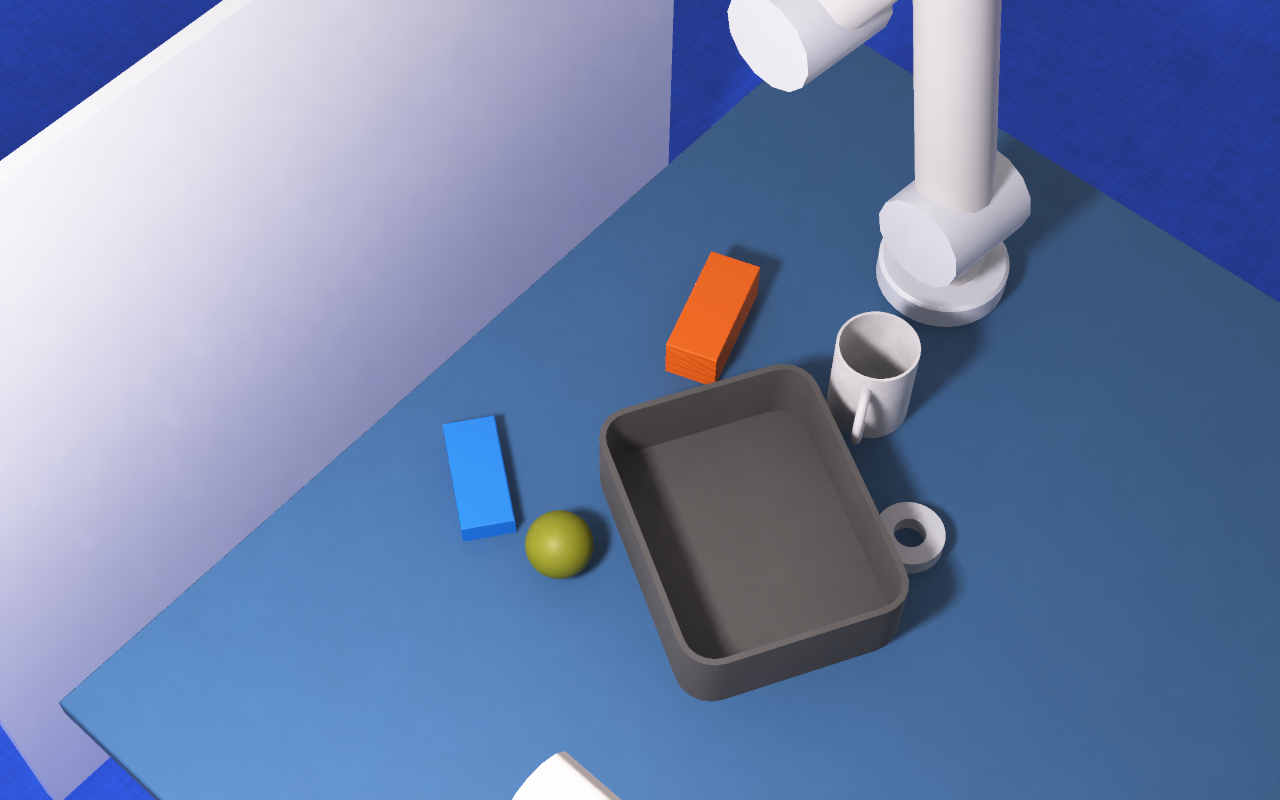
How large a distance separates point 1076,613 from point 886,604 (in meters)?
0.184

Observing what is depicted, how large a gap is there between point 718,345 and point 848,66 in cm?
46.4

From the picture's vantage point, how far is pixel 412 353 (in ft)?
8.155

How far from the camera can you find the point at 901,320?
6.258ft

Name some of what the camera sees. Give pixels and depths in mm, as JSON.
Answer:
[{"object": "ball", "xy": [559, 544], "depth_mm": 1815}]

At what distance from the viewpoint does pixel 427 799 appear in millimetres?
1742

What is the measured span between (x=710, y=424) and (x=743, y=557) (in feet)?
0.498

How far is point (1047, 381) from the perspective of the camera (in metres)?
1.996

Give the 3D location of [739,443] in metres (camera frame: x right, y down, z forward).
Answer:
(0.102, 0.044, 1.948)

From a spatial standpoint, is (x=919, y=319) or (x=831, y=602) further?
(x=919, y=319)

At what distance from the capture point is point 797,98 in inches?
86.85

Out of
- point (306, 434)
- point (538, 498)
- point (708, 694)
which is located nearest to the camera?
point (708, 694)

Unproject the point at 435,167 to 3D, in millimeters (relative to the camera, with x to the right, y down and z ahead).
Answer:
(-242, -276, 2260)

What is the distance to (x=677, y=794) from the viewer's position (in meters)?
1.747

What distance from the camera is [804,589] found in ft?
6.096

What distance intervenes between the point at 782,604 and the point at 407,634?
363 mm

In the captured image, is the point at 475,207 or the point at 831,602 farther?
the point at 475,207

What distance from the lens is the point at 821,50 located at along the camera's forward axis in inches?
69.48
